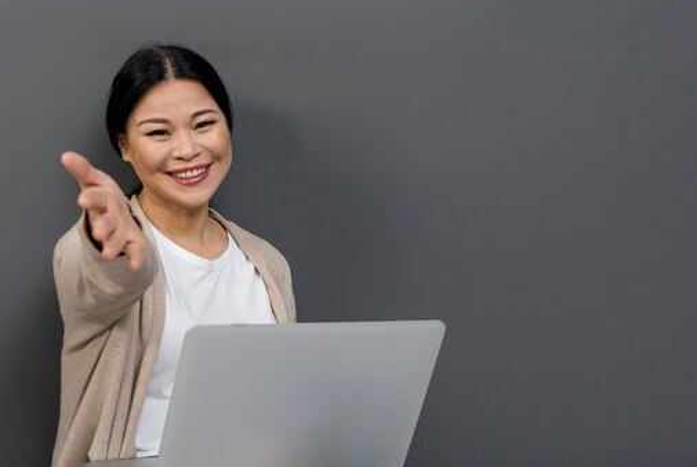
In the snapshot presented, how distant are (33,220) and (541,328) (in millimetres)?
954

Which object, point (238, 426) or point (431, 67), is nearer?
point (238, 426)

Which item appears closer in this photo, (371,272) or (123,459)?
(123,459)

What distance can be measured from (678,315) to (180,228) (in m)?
1.04

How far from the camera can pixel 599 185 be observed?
2133 mm

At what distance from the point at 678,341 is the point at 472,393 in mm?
435

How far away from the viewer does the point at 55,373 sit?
72.1 inches

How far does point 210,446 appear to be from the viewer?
1.24 meters

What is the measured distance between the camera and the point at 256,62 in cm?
193

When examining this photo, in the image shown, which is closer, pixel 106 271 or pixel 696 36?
pixel 106 271

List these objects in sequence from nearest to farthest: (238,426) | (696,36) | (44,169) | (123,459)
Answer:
(238,426) → (123,459) → (44,169) → (696,36)

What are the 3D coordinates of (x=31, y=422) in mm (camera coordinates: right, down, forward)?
(-525, 311, 1823)

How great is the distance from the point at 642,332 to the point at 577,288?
16cm

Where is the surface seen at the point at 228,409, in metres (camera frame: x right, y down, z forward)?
(-0.13, 0.20, 1.23)

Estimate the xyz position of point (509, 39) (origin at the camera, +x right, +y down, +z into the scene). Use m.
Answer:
(0.30, -0.36, 2.07)

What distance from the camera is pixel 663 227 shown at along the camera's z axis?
2.17 metres

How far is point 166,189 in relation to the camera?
1.66 metres

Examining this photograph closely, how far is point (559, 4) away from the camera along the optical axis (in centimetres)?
210

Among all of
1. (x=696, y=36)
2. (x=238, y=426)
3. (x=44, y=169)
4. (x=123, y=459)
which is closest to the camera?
(x=238, y=426)

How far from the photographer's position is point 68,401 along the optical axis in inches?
60.3

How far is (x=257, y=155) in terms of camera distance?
76.5 inches

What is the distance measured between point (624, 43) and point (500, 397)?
2.35 feet

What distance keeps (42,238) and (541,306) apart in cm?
93
